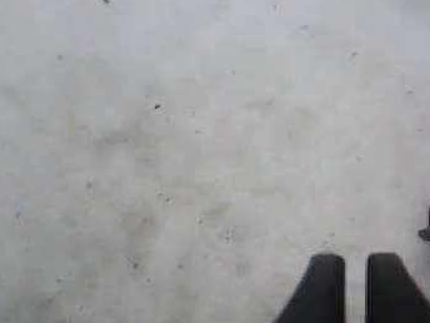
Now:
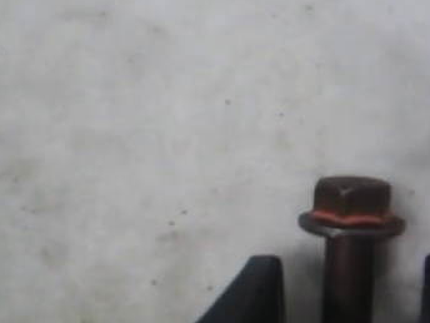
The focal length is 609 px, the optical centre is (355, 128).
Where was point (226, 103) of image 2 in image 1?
[357, 159]
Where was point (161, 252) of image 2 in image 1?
hidden
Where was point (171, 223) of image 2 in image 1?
[325, 242]
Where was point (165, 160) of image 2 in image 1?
[317, 200]
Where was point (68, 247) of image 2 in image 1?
[251, 263]
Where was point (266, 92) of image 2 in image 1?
[384, 150]
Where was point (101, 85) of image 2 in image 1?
[270, 151]
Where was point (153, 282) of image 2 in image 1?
hidden
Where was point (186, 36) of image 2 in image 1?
[327, 115]
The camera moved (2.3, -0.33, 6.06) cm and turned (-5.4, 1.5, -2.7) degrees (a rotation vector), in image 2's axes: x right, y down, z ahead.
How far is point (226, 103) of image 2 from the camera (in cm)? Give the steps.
Same point in image 1: (357, 159)
Lens distortion: small
With the camera's turn undone = (357, 159) rotated by (5.4, -1.5, 2.7) degrees = (341, 101)
Shift in x = 341 − 226 = 115 px
Pixels from centre = 341 − 355 = -14 px
Depth = (focal length × move right − pixels from centre × move ahead) ÷ shift = (609 × 2.3 − (-14) × 6.06) ÷ 115 = (1400.7 − (-84.84)) ÷ 115 = 1485.54 ÷ 115 = 12.9 cm
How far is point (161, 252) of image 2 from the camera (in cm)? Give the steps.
Same point in image 1: hidden, so can't triangulate
Estimated depth ≈ 13.0 cm
